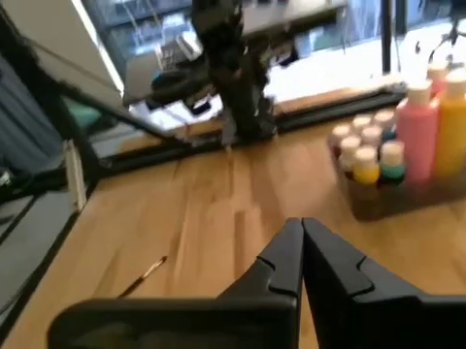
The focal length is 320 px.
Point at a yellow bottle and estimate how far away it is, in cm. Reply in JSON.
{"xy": [458, 97], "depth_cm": 38.6}
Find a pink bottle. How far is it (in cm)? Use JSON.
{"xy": [417, 108], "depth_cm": 39.2}
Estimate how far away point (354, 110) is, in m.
0.699
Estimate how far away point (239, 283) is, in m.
0.063
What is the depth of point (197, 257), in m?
0.465
